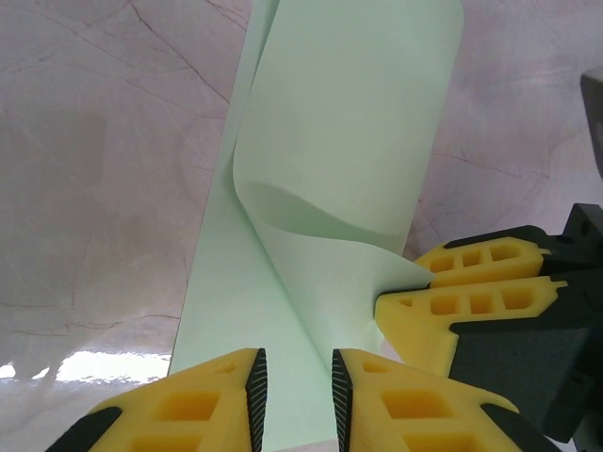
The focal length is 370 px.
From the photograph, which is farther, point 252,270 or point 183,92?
point 252,270

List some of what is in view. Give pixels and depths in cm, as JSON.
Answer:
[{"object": "paper", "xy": [331, 142], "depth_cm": 14.3}]

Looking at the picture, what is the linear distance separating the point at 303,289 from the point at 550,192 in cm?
20.9

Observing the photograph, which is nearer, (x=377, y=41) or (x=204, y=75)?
(x=204, y=75)

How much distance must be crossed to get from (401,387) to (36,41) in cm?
11.4

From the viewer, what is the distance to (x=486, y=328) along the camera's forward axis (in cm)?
11.5

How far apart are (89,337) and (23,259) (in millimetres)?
29

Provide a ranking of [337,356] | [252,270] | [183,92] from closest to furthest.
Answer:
[337,356]
[183,92]
[252,270]

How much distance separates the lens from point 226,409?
2.46 inches

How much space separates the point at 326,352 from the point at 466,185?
11.6 centimetres

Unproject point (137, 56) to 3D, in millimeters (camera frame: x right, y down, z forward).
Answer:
(-44, -47, 101)

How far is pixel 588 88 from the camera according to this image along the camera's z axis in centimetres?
11.7

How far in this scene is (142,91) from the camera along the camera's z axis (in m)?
0.104

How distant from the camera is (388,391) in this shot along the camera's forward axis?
0.069m

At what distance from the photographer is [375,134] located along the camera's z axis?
6.08 inches

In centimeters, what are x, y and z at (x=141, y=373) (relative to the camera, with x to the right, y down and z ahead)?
(-4.9, 4.7, 11.7)

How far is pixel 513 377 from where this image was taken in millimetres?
118

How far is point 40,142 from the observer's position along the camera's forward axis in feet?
0.305
